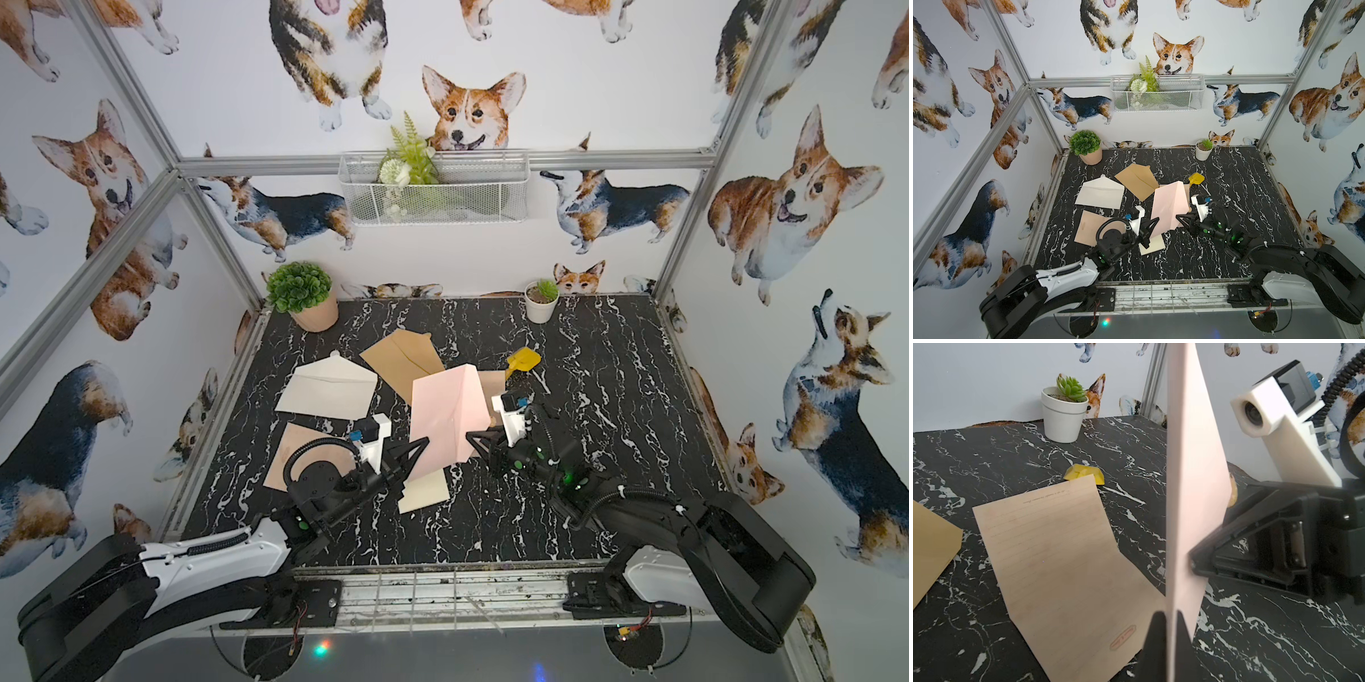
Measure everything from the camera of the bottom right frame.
the lined tan sheet at pixel (x=1060, y=572) estimated length: 19.0 cm
the lined tan sheet at pixel (x=1060, y=572) z-depth: 29.3 cm
